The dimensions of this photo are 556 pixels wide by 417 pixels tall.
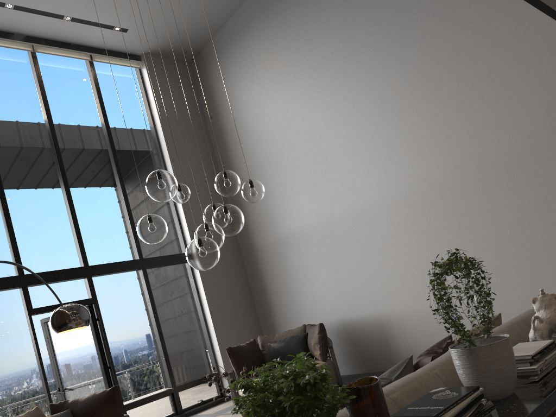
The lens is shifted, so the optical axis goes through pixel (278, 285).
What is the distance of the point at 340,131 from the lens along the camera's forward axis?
6.46 meters

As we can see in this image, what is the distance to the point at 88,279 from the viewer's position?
6.78m

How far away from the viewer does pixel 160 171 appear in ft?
11.4

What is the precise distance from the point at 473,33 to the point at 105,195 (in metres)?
5.41

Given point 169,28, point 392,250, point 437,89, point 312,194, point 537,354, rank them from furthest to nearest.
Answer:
point 169,28 → point 312,194 → point 392,250 → point 437,89 → point 537,354

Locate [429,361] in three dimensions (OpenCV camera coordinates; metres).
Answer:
(0.72, 0.36, 2.25)

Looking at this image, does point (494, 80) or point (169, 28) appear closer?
point (494, 80)

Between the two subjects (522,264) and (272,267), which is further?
(272,267)

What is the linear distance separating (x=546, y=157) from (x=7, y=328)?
257 inches

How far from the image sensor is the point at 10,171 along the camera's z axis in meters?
6.51

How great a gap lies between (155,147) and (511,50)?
5532mm

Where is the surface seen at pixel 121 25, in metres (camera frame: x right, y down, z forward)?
(-2.37, -3.93, 7.18)

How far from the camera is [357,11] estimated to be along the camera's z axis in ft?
19.6

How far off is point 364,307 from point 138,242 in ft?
11.8

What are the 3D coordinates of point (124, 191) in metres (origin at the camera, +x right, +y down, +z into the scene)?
(-2.40, -1.47, 7.42)

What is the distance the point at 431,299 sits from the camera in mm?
5873

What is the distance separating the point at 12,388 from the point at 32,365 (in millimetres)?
365

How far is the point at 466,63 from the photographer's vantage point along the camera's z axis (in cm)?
511

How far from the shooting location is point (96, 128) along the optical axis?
24.5ft

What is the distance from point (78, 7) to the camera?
6.57 m

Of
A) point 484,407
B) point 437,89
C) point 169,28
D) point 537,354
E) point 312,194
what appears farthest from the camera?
point 169,28

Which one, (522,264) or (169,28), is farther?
(169,28)

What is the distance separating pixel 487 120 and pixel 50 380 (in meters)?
21.3
